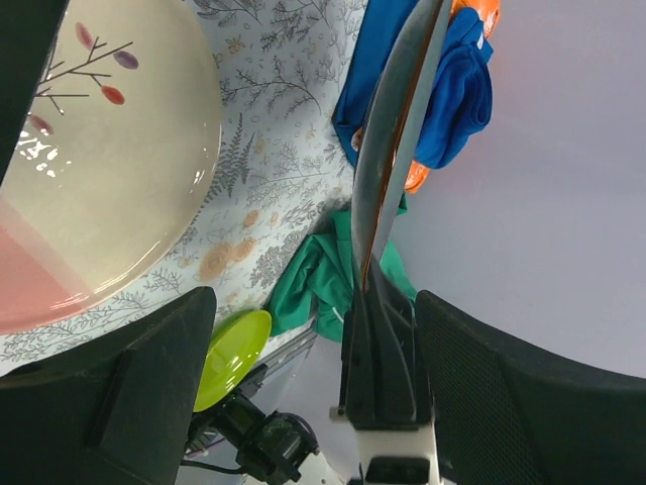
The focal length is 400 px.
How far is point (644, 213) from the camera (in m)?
0.557
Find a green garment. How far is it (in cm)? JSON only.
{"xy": [319, 270], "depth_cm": 55.0}
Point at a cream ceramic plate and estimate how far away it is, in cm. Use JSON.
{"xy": [106, 184], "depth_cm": 23.8}
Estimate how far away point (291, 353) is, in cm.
78.0
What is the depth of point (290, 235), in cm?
50.4
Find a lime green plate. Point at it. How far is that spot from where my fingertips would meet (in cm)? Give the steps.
Where the fingertips would meet: at (311, 294), depth ~ 14.9 cm
Lime green plate: at (236, 346), depth ~ 52.3 cm
Ahead = object depth - fingertip depth = 52.3 - 14.9 = 37.4 cm
Right of the fingertips ~ -10.2 cm
Down from the fingertips ~ 11.4 cm
Straight-line distance = sqrt(ahead**2 + right**2 + down**2) = sqrt(37.4**2 + (-10.2)**2 + 11.4**2) = 40.4 cm
